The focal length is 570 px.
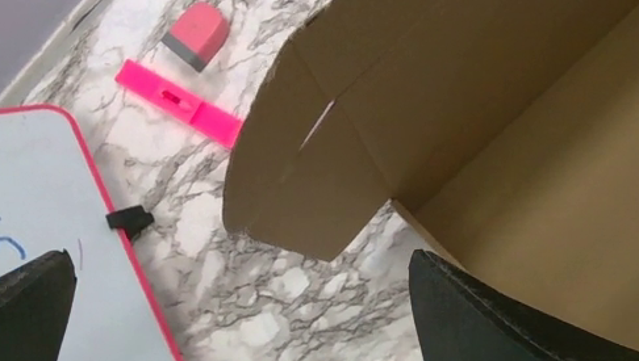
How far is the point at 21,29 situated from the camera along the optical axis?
0.556m

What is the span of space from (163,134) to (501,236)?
0.959 feet

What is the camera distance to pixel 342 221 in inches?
12.75

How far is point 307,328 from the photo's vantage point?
0.419 m

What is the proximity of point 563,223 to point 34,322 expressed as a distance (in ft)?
1.142

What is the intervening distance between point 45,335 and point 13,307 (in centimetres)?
2.0

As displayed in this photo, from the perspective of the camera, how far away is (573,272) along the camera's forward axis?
379 mm

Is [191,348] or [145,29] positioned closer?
[191,348]

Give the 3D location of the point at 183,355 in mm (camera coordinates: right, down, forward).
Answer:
(-108, 139, 440)

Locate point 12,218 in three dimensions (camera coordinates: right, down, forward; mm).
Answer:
(-237, 29, 417)

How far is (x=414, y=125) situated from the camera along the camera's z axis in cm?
29.7

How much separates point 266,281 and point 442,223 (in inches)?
5.45

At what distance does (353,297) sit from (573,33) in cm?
22.4

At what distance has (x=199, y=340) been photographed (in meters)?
0.440

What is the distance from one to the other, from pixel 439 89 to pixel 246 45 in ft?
0.844

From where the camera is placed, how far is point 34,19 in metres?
0.558

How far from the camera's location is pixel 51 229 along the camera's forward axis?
42.8 centimetres

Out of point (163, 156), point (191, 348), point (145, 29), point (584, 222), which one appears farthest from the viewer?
point (145, 29)

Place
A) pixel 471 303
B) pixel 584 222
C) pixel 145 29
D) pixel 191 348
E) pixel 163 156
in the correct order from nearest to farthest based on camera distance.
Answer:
pixel 471 303 → pixel 584 222 → pixel 191 348 → pixel 163 156 → pixel 145 29

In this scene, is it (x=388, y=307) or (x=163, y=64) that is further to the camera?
(x=163, y=64)

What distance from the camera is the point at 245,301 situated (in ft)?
1.435

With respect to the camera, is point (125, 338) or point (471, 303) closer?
point (471, 303)

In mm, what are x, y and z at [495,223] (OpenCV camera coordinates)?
(118, 30, 400)
